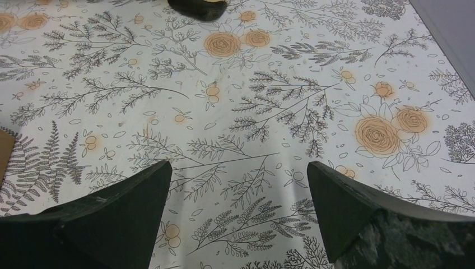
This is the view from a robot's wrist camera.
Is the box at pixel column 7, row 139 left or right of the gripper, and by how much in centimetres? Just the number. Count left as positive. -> +19
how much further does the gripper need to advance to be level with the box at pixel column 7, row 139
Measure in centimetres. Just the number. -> 4
